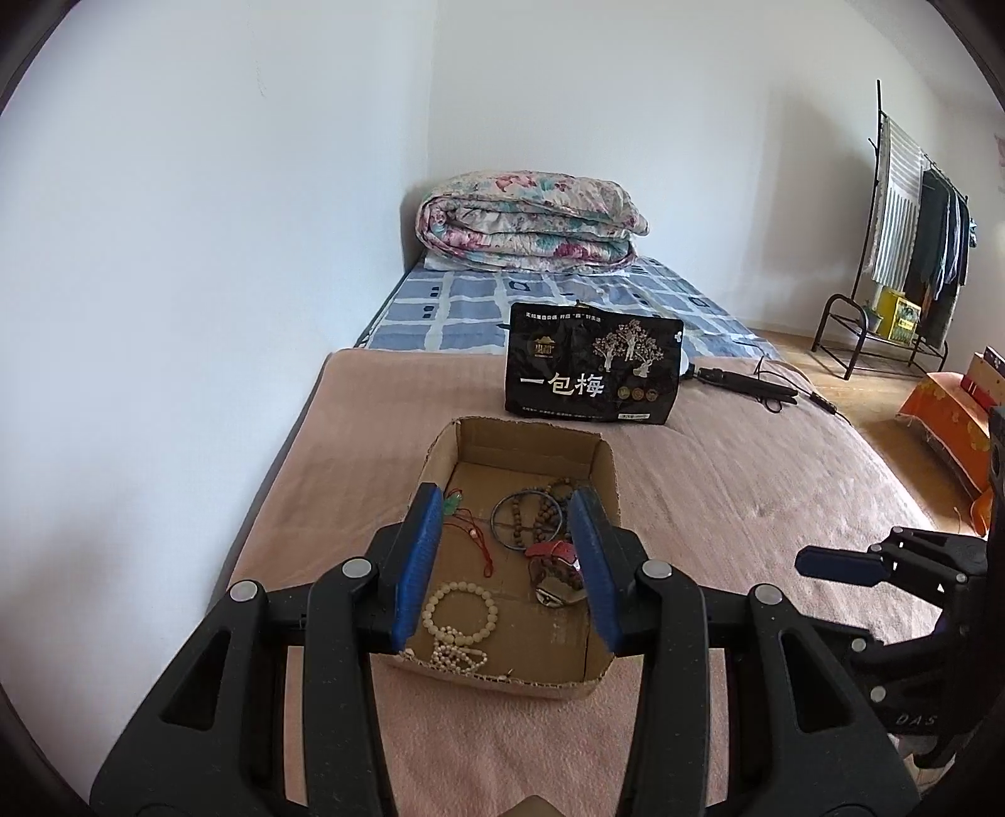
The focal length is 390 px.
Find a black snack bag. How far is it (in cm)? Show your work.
Position in the image: (581, 361)
Opposite edges: (588, 419), (598, 309)
Span in pixels = √((598 − 588)² + (419 − 309)²) = 110 px
Real span ≈ 14.8 cm
Depth = focal length × real span / span in pixels = 390 × 14.8 / 110 = 52.5 cm
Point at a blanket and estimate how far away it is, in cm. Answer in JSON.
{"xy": [539, 222], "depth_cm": 113.1}
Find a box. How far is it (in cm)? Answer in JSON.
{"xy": [542, 650], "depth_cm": 25.7}
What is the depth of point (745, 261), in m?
1.67
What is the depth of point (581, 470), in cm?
41.9
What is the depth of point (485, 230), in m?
1.12
